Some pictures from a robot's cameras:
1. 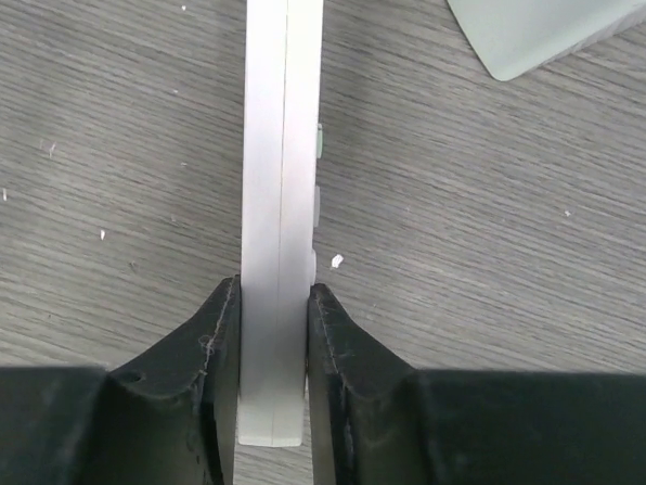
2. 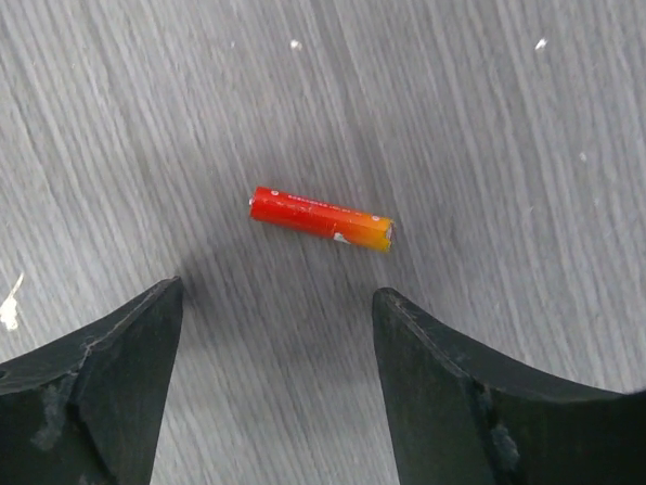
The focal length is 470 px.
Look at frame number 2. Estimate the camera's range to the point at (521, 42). 5.6 in
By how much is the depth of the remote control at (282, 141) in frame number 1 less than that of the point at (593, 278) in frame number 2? 1.5 in
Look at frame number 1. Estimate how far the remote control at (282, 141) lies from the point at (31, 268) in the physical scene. 4.0 in
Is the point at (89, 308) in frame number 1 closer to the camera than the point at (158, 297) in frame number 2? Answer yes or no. no
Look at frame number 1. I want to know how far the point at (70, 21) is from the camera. 5.6 in
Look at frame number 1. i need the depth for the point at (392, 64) 6.1 in
